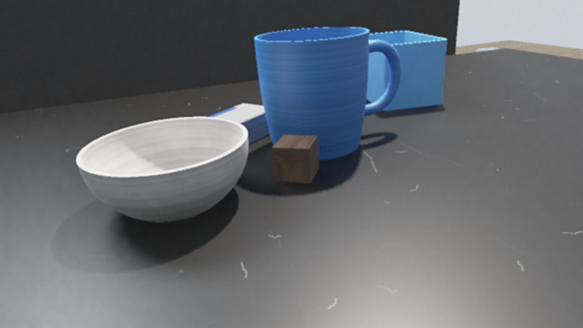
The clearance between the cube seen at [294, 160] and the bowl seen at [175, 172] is 1.8 centimetres.
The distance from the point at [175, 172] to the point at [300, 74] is 12.3 centimetres.
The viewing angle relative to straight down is 67 deg.
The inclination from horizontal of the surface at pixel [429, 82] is 90 deg.
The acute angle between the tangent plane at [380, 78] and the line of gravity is 0 deg.
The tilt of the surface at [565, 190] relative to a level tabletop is 0 deg.
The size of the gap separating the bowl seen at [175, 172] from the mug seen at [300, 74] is 3.9 centimetres.
